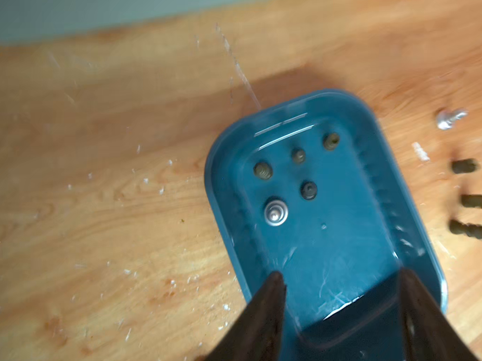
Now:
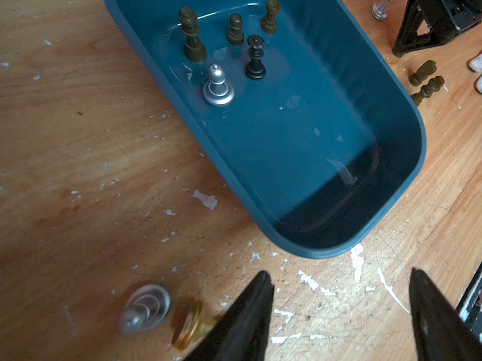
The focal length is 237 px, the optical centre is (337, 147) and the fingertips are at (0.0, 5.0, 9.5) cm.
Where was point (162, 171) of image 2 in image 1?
[226, 273]
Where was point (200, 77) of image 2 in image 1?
[264, 196]
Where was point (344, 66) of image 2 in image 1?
[387, 200]
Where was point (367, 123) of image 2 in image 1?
[397, 253]
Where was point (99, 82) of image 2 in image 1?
[196, 195]
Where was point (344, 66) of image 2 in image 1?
[388, 200]
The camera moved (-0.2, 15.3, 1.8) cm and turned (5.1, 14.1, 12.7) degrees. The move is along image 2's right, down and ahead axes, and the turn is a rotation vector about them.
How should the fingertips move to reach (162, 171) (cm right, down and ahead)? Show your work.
In image 1: (226, 273)
Lens distortion: small
Corrected for the turn = (226, 273) rotated by (-5.1, -14.1, -12.7) degrees = (176, 358)
Shift in y = 358 − 171 = 187 px
Pixels from centre = 358 − 147 = 211 px
Depth = (focal length × move down − pixels from centre × move ahead) / shift = (237 × 15.3 − 211 × 1.8) / 187 = (3626.1 − 379.8) / 187 = 3246.3 / 187 = 17.4 cm
Right of the camera = (x − centre x) × depth / focal length = (162 − 337) × 17.4 / 237 = -12.8 cm
Down from the camera = (y − centre y) × depth / focal length = (171 − 147) × 17.4 / 237 = 1.8 cm
From the fingertips = (right, down, depth) − fingertips = (-12.8, 1.8, 17.4) − (0.0, 5.0, 9.5) = (-12.8, -3.2, 7.9) cm
If I closed now, would that point be between the fingertips? no
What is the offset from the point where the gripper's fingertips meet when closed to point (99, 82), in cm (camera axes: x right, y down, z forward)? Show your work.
In image 1: (196, 195)
Lens distortion: small
Corrected for the turn = (196, 195) rotated by (-5.1, -14.1, -12.7) degrees = (117, 275)
Shift in y = 275 − 82 = 193 px
Pixels from centre = 275 − 147 = 128 px
Depth = (focal length × move down − pixels from centre × move ahead) / shift = (237 × 15.3 − 128 × 1.8) / 193 = (3626.1 − 230.4) / 193 = 3395.7 / 193 = 17.6 cm
Right of the camera ≈ -17.8 cm
Down from the camera ≈ -4.6 cm
From the fingertips = (right, down, depth) − fingertips = (-17.8, -4.6, 17.6) − (0.0, 5.0, 9.5) = (-17.8, -9.6, 8.1) cm
If I closed now, would that point be between the fingertips? no
